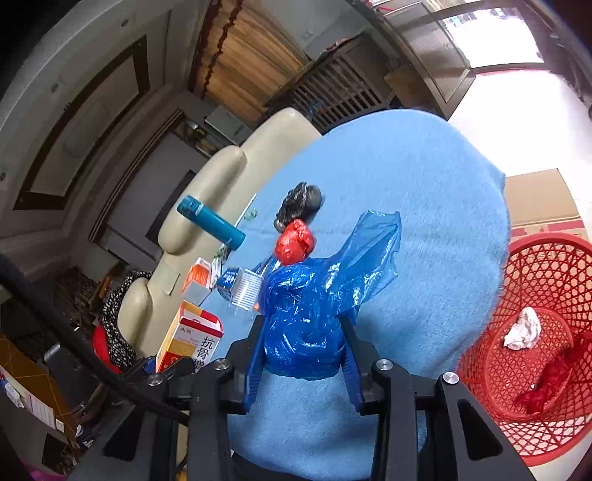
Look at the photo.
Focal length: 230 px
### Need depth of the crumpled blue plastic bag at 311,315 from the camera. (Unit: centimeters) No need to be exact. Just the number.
10

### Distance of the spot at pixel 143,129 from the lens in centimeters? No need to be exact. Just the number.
291

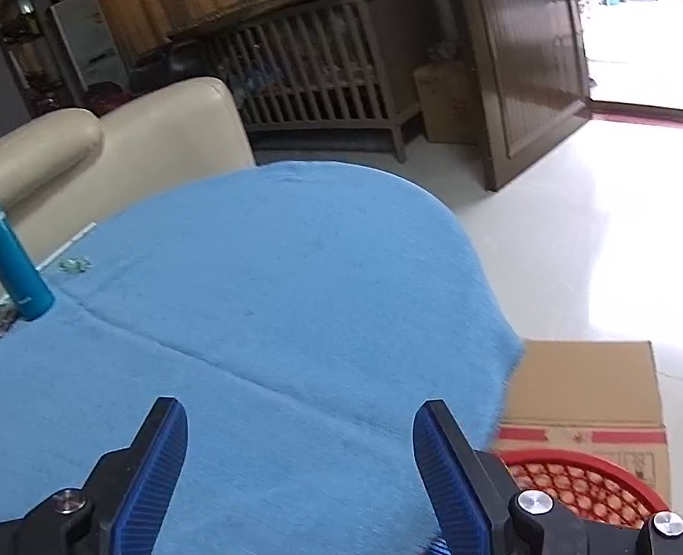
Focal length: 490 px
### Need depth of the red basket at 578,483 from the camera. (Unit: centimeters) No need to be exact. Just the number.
31

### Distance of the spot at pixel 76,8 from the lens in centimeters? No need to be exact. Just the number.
326

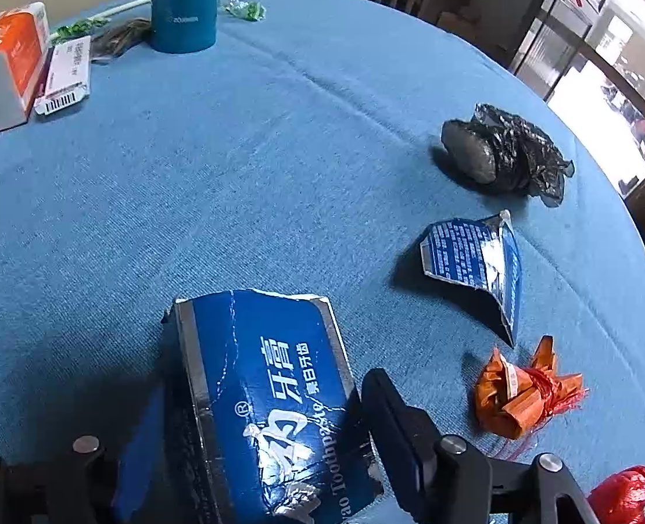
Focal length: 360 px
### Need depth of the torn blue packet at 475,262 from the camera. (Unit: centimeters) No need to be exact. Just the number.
17

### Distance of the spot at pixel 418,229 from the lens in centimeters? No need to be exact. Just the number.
21

